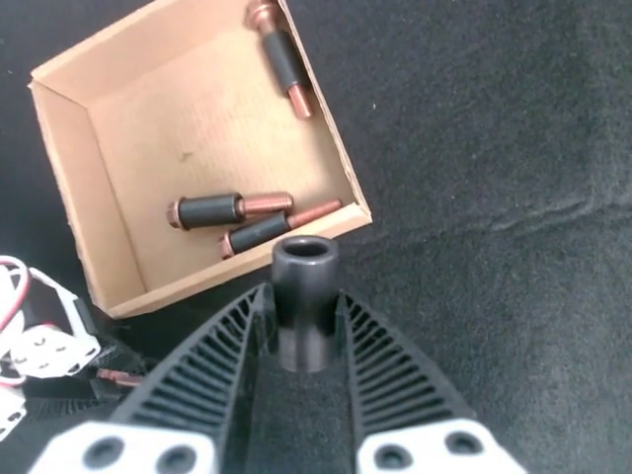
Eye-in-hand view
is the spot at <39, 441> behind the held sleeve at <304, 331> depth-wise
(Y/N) Y.
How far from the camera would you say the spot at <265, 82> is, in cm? Around 27.3 cm.
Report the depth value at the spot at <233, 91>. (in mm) Around 278 mm.
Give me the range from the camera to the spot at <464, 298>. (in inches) Around 9.2 in.
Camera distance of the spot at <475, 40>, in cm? Around 24.7 cm.
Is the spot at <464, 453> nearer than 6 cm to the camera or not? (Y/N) N.
